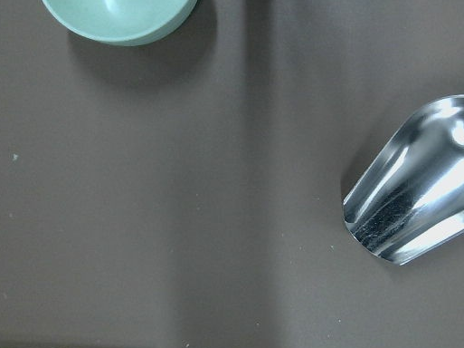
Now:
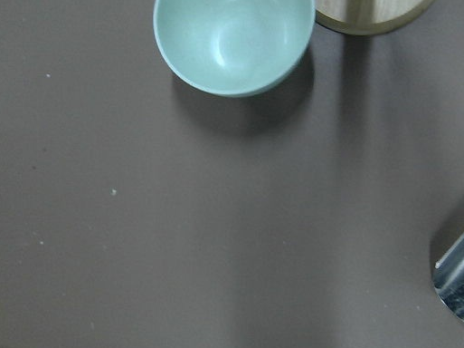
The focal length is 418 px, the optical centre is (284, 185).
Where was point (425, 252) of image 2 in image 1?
[336, 191]
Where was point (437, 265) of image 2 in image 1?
[345, 202]
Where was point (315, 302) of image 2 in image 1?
[232, 250]
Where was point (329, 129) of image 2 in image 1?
[235, 75]
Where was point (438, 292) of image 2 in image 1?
[349, 228]
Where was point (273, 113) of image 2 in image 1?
[177, 62]
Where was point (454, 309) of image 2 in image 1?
[366, 244]
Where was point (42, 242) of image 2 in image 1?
out of view
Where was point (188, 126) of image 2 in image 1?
[89, 81]
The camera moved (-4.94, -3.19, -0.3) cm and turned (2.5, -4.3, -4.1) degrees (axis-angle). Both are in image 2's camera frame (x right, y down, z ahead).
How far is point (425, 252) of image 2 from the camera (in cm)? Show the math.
Same point in image 1: (336, 191)
Lens distortion: small
With the camera's turn undone = (336, 191) rotated by (-2.5, 4.3, 4.1) degrees = (367, 214)
Parallax in x = 367 − 425 = -58 px
Pixels from centre = 367 − 284 = 83 px
Depth = (focal length × move right − pixels from centre × move ahead) / parallax = (418 × (-4.94) − 83 × (-0.3)) / (-58) = (-2064.92 − (-24.9)) / (-58) = -2040.02 / (-58) = 35.2 cm
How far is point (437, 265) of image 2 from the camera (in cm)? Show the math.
Same point in image 1: (345, 202)
Lens distortion: small
With the camera's turn undone = (345, 202) rotated by (-2.5, 4.3, 4.1) degrees = (376, 226)
Parallax in x = 376 − 437 = -61 px
Pixels from centre = 376 − 284 = 92 px
Depth = (focal length × move right − pixels from centre × move ahead) / parallax = (418 × (-4.94) − 92 × (-0.3)) / (-61) = (-2064.92 − (-27.6)) / (-61) = -2037.32 / (-61) = 33.4 cm
